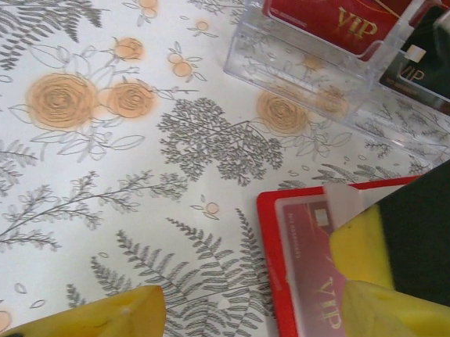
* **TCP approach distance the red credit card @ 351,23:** 15.7 cm
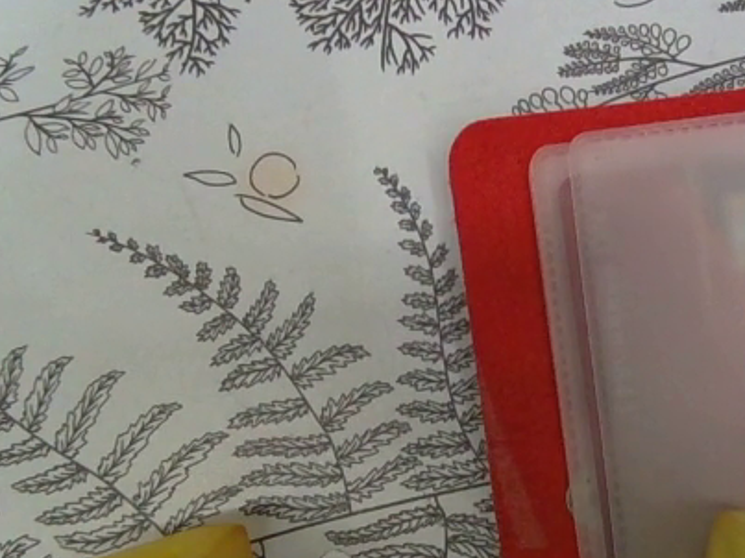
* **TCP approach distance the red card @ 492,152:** 3.4 cm
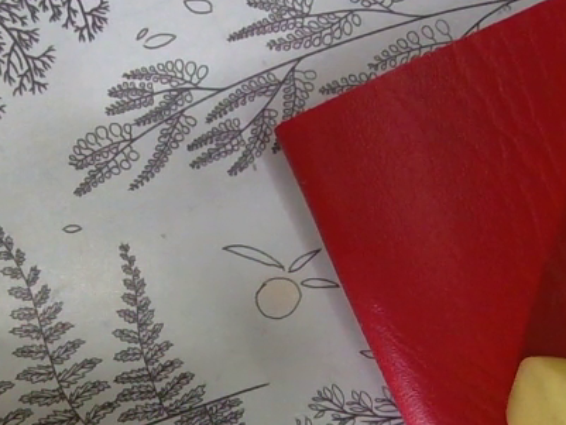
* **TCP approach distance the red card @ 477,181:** 1.6 cm
